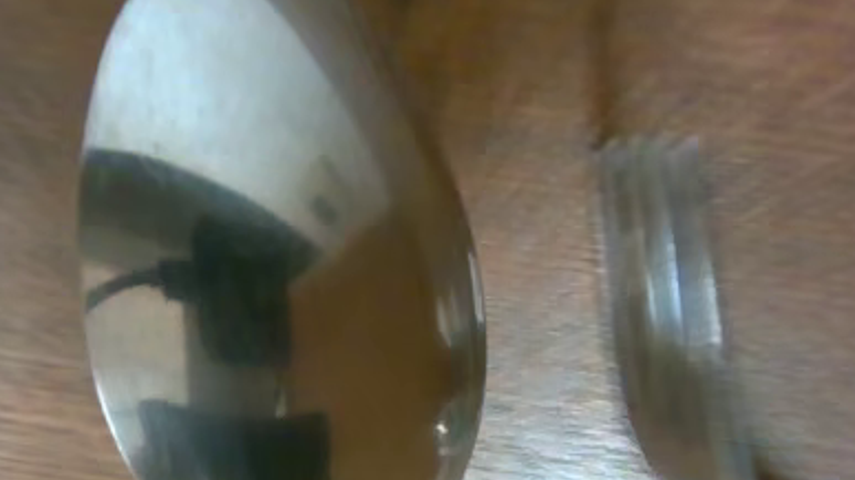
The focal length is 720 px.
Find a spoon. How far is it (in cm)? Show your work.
Location: (283, 293)
Endpoints: (92, 357), (482, 330)
Span in pixels = √((482 − 92)² + (357 − 330)²) = 391 px
Actual span ≈ 5.5 cm
Depth = focal length × actual span / span in pixels = 720 × 5.5 / 391 = 10.1 cm
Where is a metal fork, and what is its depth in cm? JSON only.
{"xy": [666, 319], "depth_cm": 9.7}
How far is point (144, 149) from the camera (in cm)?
9.0
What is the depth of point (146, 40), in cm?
8.5
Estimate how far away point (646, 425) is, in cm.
10.3
